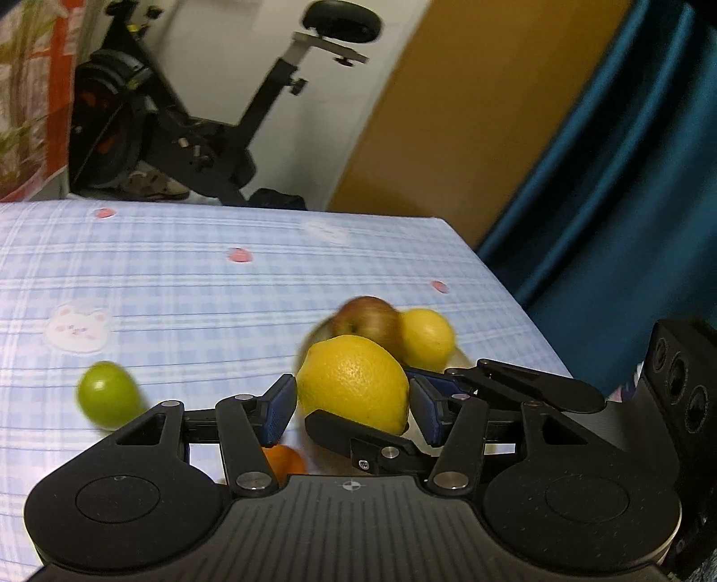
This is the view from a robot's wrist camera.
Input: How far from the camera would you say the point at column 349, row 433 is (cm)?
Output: 12 cm
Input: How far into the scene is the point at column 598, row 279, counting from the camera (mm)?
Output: 445 mm
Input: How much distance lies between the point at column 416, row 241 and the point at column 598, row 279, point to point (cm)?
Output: 32 cm
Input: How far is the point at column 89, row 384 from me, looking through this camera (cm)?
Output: 15 cm
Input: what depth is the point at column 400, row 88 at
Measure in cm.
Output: 47 cm
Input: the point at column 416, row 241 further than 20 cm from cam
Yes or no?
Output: yes
